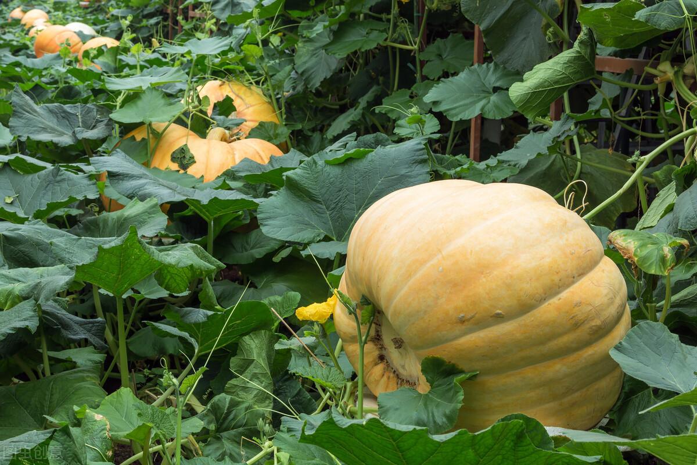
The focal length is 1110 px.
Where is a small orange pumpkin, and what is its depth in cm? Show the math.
Position in the image: (202, 152)
Endpoints: (99, 177), (276, 146)
Apparent span = sqrt((276 - 99)^2 + (177 - 146)^2) = 180 px
True span: about 51.7 cm
Distance = focal length * true span / apparent span = 1110 * 51.7 / 180 = 318.8 cm
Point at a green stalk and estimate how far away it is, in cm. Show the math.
Position in the image: (360, 368)
Endpoints: (356, 312), (360, 418)
Apparent span = sqrt((360 - 356)^2 + (418 - 312)^2) = 106 px
True span: about 17.6 cm
Distance = focal length * true span / apparent span = 1110 * 17.6 / 106 = 184.3 cm
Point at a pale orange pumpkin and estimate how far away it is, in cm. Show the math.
Position in the image: (488, 301)
Endpoints: (351, 236), (620, 370)
Apparent span = sqrt((620 - 351)^2 + (370 - 236)^2) = 301 px
True span: about 49.6 cm
Distance = focal length * true span / apparent span = 1110 * 49.6 / 301 = 182.9 cm
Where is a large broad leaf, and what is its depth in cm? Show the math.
Position in the image: (338, 192)
Endpoints: (261, 226), (425, 154)
Apparent span = sqrt((425 - 261)^2 + (226 - 154)^2) = 179 px
True span: about 38.5 cm
Distance = focal length * true span / apparent span = 1110 * 38.5 / 179 = 238.7 cm
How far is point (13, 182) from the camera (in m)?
2.48
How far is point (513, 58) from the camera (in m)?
2.94
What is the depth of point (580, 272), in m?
1.81
